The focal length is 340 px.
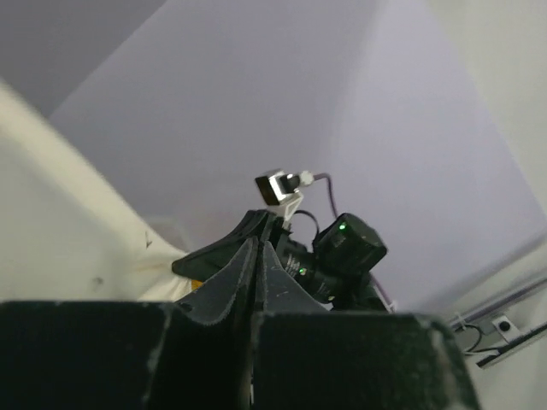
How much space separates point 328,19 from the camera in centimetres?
71.8

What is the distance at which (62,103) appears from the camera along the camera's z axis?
807 millimetres

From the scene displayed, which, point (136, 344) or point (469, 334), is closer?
point (136, 344)

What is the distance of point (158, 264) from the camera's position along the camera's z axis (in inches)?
14.01

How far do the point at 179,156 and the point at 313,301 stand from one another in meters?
0.792

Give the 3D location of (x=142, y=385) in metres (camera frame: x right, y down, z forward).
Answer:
(-0.011, 0.016, 0.029)

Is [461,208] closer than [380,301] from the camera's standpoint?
No

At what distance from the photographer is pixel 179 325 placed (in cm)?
3.7

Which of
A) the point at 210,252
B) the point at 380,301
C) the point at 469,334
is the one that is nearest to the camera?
the point at 210,252

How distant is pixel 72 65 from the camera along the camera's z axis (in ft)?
2.333

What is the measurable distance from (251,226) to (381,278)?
0.559m

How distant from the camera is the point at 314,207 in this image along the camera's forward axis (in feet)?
2.642

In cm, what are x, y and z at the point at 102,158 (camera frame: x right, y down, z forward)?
(-43.1, -12.4, 84.2)

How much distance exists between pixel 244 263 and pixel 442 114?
76.9 cm

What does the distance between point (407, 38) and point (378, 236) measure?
512 mm

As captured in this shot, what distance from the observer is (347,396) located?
0.093 ft

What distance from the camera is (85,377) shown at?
0.029 metres
